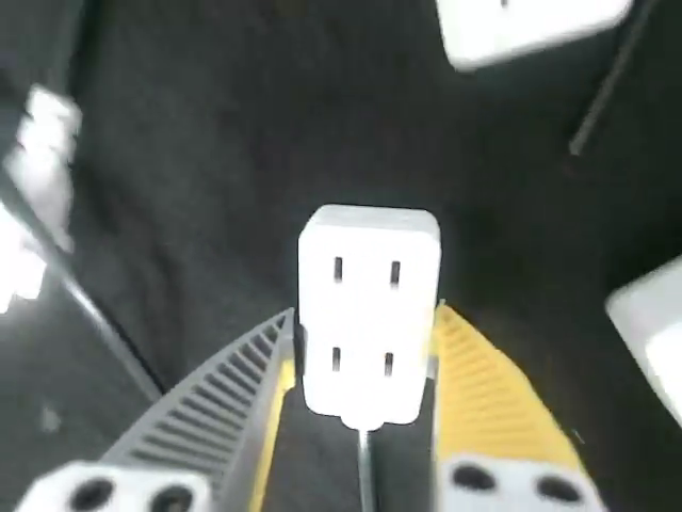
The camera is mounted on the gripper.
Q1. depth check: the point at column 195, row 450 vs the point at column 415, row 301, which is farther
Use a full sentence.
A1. Depth comparison of the point at column 195, row 450 and the point at column 415, row 301: the farther is the point at column 415, row 301.

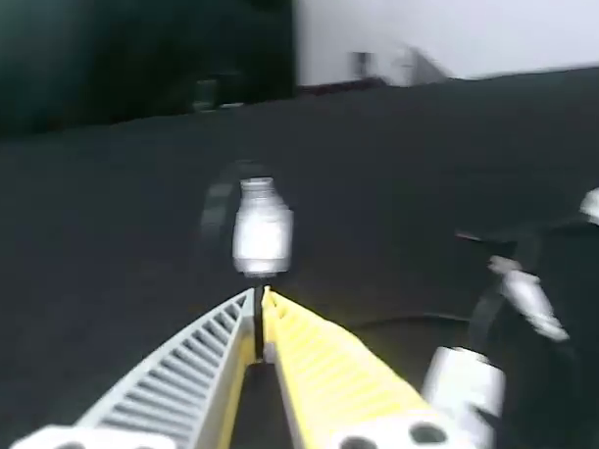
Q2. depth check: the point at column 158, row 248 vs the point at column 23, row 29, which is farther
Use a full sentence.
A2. Depth comparison of the point at column 158, row 248 and the point at column 23, row 29: the farther is the point at column 23, row 29.

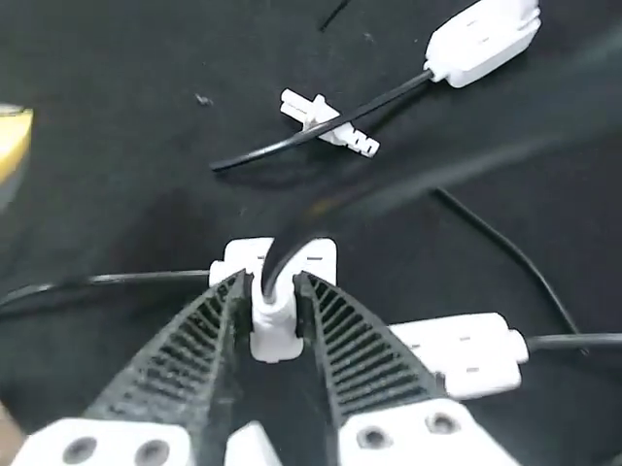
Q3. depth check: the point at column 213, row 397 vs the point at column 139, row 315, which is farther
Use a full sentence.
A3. Depth comparison of the point at column 213, row 397 and the point at column 139, row 315: the farther is the point at column 139, row 315.

